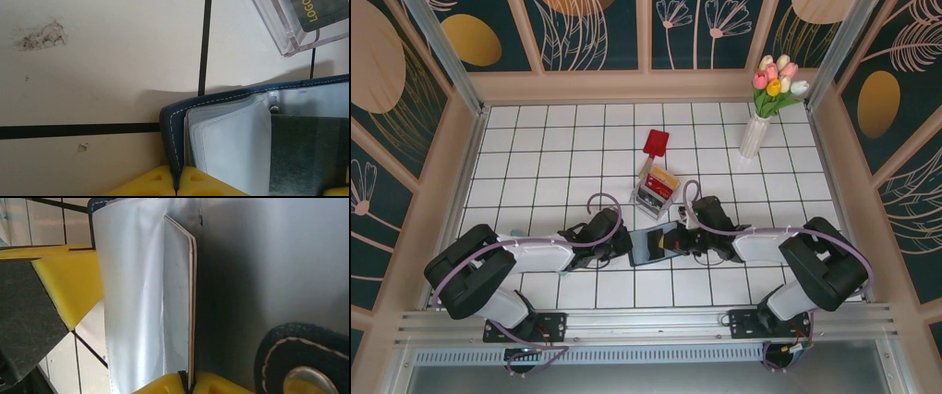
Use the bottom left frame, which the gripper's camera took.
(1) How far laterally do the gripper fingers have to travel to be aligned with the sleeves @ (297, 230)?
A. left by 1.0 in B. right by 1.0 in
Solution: B.
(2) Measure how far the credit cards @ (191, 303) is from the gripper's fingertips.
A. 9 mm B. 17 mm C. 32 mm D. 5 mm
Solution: C.
